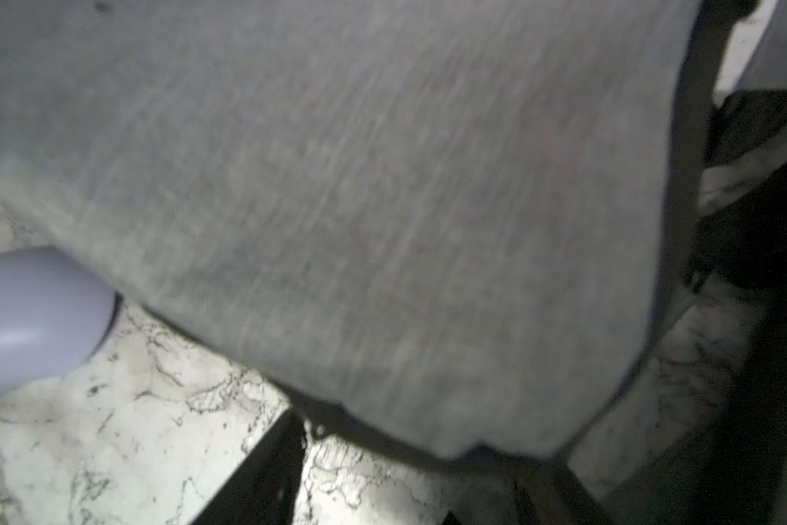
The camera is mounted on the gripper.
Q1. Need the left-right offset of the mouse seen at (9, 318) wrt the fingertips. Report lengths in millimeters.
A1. left by 164 mm

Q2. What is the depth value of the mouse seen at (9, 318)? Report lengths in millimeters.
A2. roughly 146 mm

